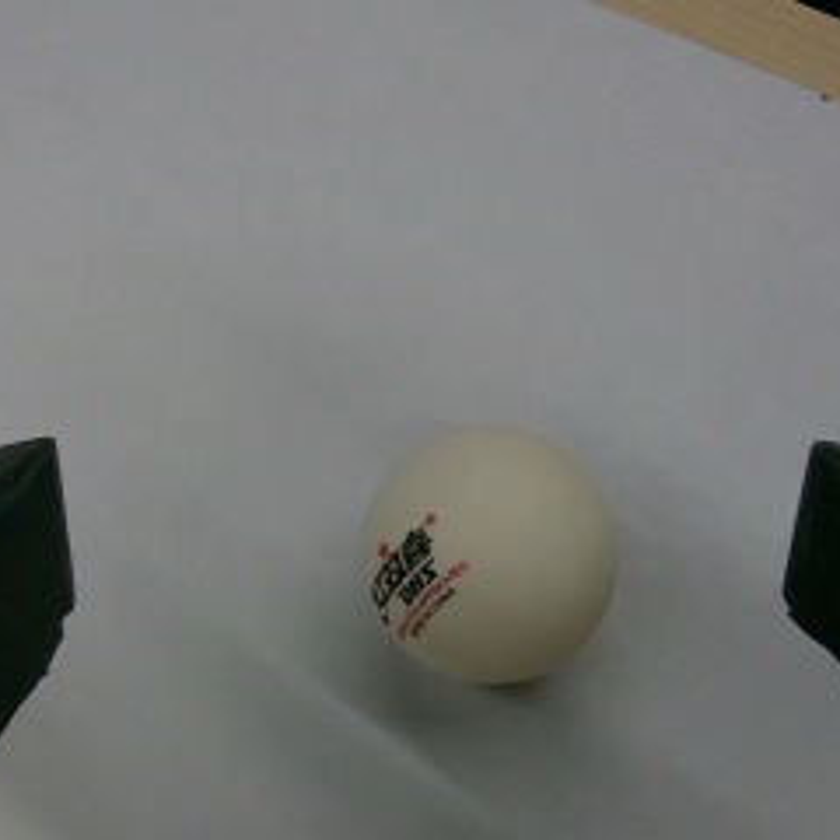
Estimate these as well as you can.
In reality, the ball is 34 millimeters wide.
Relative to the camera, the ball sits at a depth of 104 millimeters.
